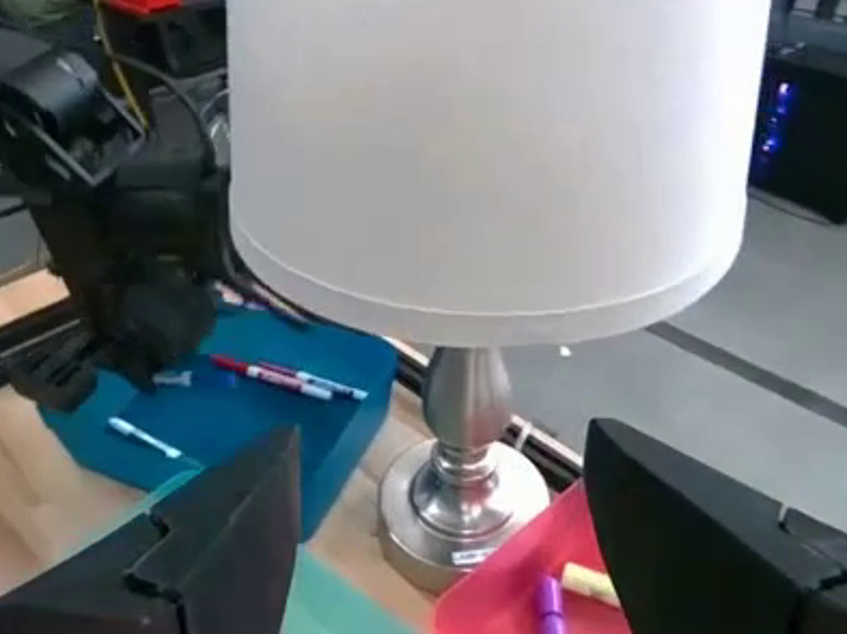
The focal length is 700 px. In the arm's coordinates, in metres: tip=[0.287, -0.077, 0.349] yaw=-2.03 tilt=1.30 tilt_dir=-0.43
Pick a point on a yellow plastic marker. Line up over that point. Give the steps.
Yellow plastic marker: pixel (585, 583)
Where the gripper would land: below the picture
Gap right in the picture ≈ 0.089 m
Gap up in the picture ≈ 0.199 m
Picture right, in the arm's axes = (cos(yaw), sin(yaw)) = (cos(-2.03), sin(-2.03)) = (-0.443, -0.896)
Picture up, in the arm's axes = (-sin(yaw), cos(yaw)) = (0.896, -0.443)
Move = gap right × picture right + gap up × picture up = 0.089 × (-0.443, -0.896) + 0.199 × (0.896, -0.443) = (0.139, -0.168) m
Target = tip + move = (0.287, -0.077) + (0.139, -0.168) = (0.426, -0.245) m
Distance to move = √(0.139² + (-0.168)²) = 0.218 m
Already lined up (within 0.02 m)? 0.218 ≥ 0.02, so no
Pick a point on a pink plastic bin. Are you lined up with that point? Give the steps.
Pink plastic bin: pixel (486, 609)
Where the gripper would land: below the picture
Gap right in the picture ≈ 0.021 m
Gap up in the picture ≈ 0.181 m
Picture right, in the arm's axes = (cos(yaw), sin(yaw)) = (cos(-2.03), sin(-2.03)) = (-0.443, -0.896)
Picture up, in the arm's axes = (-sin(yaw), cos(yaw)) = (0.896, -0.443)
Move = gap right × picture right + gap up × picture up = 0.021 × (-0.443, -0.896) + 0.181 × (0.896, -0.443) = (0.153, -0.099) m
Target = tip + move = (0.287, -0.077) + (0.153, -0.099) = (0.440, -0.176) m
Distance to move = √(0.153² + (-0.099)²) = 0.182 m
Lined up (within 0.02 m)? 0.182 ≥ 0.02, so no
